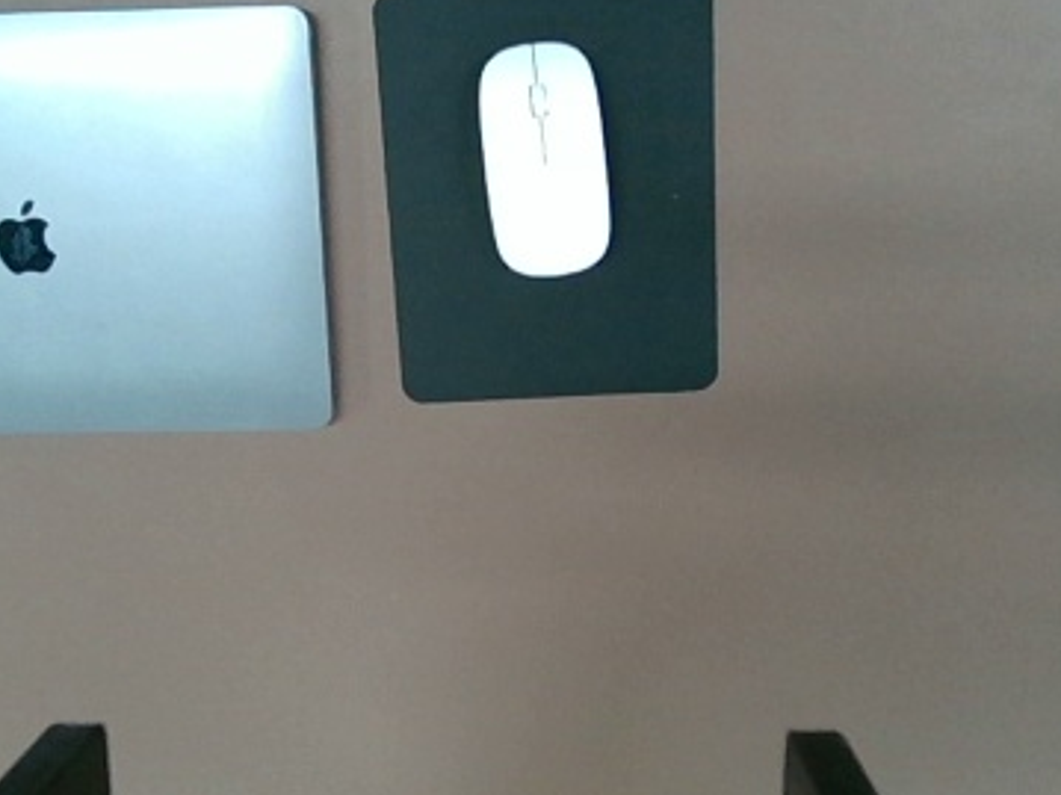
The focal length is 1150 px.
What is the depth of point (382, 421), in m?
0.604
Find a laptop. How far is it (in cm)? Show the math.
Pixel: (13, 223)
Edges: (5, 16), (17, 433)
Size in pixels = √((17 − 5)² + (433 − 16)²) = 417 px
True size ≈ 21.1 cm
Depth = focal length × true size / size in pixels = 1150 × 21.1 / 417 = 58.2 cm
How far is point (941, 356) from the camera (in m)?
0.595
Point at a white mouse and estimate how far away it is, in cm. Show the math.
Pixel: (545, 149)
Edges: (532, 42), (557, 277)
Size in pixels = √((557 − 532)² + (277 − 42)²) = 236 px
True size ≈ 11.2 cm
Depth = focal length × true size / size in pixels = 1150 × 11.2 / 236 = 54.6 cm
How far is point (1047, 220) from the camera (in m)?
0.577
